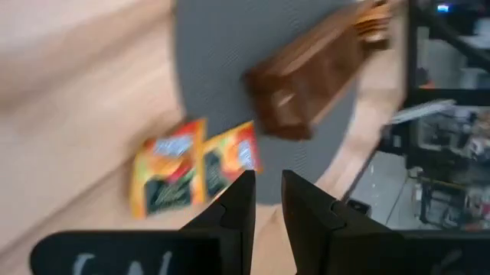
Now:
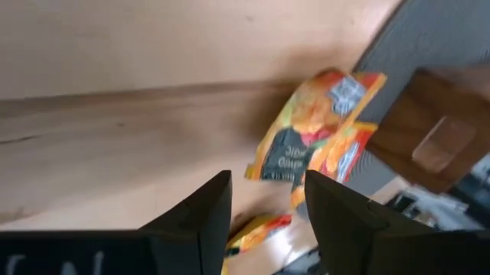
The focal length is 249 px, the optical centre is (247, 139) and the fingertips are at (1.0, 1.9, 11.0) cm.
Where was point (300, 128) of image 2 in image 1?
[164, 172]
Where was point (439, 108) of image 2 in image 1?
[267, 90]
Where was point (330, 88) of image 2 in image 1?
[153, 151]
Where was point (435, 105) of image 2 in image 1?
[264, 90]
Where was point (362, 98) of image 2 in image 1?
[193, 136]
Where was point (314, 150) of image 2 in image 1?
[191, 177]
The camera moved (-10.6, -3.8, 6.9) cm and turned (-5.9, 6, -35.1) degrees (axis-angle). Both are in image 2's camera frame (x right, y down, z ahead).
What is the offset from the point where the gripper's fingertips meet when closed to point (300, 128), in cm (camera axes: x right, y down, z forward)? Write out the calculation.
Same point in image 1: (164, 172)
Lens distortion: small
Corrected for the turn = (164, 172) rotated by (5.9, -6, 35.1) degrees = (139, 85)
Shift in x = 139 − 300 = -161 px
Pixels from centre = 139 − 247 = -108 px
Depth = (focal length × move right − pixels from centre × move ahead) ÷ shift = (249 × (-10.6) − (-108) × 6.9) ÷ (-161) = (-2639.4 − (-745.2)) ÷ (-161) = -1894.2 ÷ (-161) = 11.8 cm
Right of the camera = (x − centre x) × depth ÷ focal length = (300 − 247) × 11.8 ÷ 249 = 2.5 cm
Down from the camera = (y − centre y) × depth ÷ focal length = (128 − 139) × 11.8 ÷ 249 = -0.5 cm
From the fingertips = (right, down, depth) − fingertips = (2.5, -0.5, 11.8) − (1.0, 1.9, 11.0) = (1.5, -2.4, 0.8) cm
Between the fingers? no
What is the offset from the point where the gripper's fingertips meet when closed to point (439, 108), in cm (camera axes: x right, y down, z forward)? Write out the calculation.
Same point in image 1: (267, 90)
Lens distortion: small
Corrected for the turn = (267, 90) rotated by (5.9, -6, 35.1) degrees = (275, 78)
Shift in x = 275 − 439 = -164 px
Pixels from centre = 275 − 247 = 28 px
Depth = (focal length × move right − pixels from centre × move ahead) ÷ shift = (249 × (-10.6) − 28 × 6.9) ÷ (-164) = (-2639.4 − 193.2) ÷ (-164) = -2832.6 ÷ (-164) = 17.3 cm
Right of the camera ≈ 13.5 cm
Down from the camera ≈ -2.2 cm
From the fingertips = (right, down, depth) − fingertips = (13.5, -2.2, 17.3) − (1.0, 1.9, 11.0) = (12.5, -4.1, 6.3) cm
Between the fingers? no
